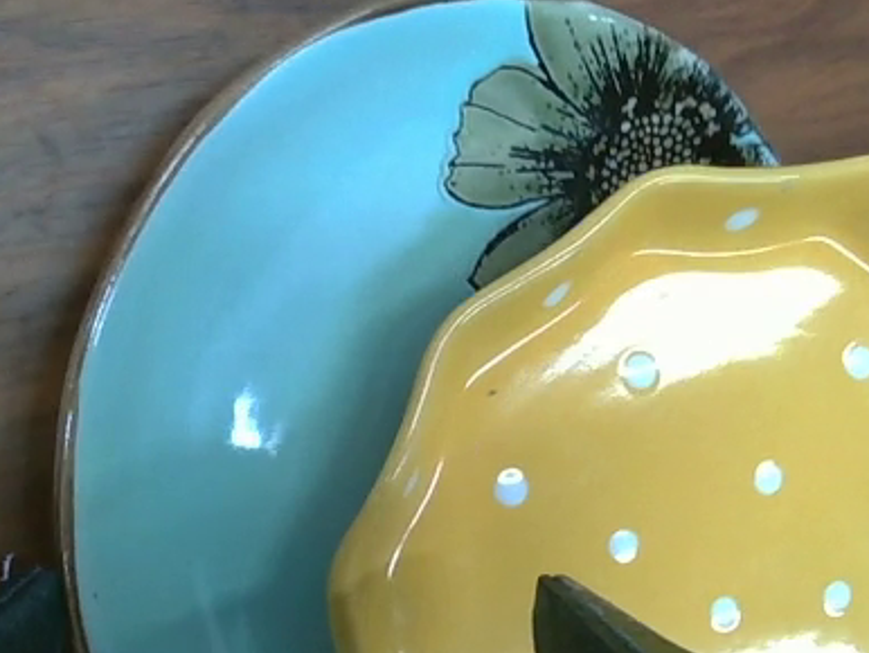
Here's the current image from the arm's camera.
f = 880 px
If I'm looking through this camera, how far away is the yellow plate at (748,408)? 7 inches.
How far to the side of the end effector does the yellow plate at (748,408) lie? Right 4 inches.
